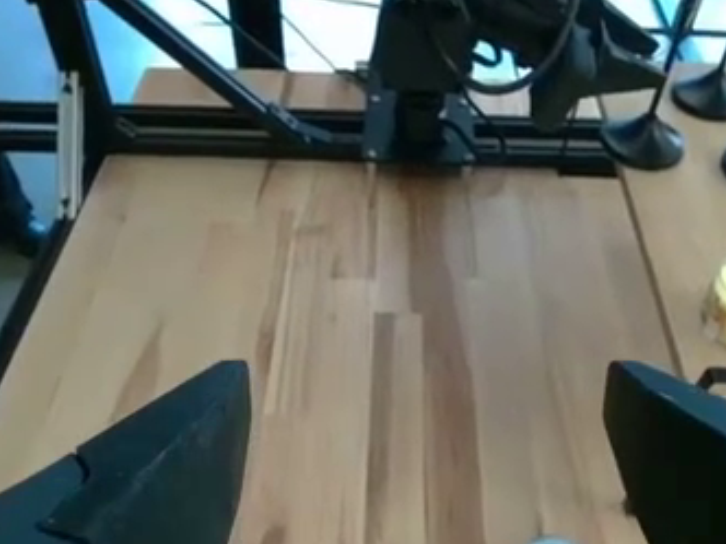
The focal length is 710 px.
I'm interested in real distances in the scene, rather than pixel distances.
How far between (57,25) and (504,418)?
0.57 m

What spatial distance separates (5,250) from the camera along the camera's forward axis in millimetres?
1896

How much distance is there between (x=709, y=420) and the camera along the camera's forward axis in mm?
81

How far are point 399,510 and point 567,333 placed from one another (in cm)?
23.5

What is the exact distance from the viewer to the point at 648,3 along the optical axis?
111.01 inches

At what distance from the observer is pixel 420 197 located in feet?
2.54

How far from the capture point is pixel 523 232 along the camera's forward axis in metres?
0.74

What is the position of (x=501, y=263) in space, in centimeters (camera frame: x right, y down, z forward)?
(14.0, -0.9, 71.0)

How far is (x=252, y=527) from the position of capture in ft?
1.72

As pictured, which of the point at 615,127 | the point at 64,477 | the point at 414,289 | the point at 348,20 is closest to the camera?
the point at 64,477

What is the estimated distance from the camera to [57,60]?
28.70 inches

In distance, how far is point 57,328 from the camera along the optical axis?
2.127ft

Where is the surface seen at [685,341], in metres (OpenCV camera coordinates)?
(0.211, 0.046, 0.458)

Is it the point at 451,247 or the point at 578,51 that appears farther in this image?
the point at 451,247

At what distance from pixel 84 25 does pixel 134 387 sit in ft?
1.21

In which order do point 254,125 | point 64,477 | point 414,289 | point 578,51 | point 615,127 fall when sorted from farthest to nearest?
1. point 254,125
2. point 414,289
3. point 615,127
4. point 578,51
5. point 64,477

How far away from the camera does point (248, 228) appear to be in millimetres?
740

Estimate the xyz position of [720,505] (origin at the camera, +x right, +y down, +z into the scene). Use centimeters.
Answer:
(4.0, 2.6, 7.7)

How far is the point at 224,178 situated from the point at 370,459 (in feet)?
1.25

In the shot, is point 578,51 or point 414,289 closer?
point 578,51

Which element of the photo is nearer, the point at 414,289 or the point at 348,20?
the point at 414,289

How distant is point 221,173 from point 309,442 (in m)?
0.36

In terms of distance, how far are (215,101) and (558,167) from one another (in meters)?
0.43
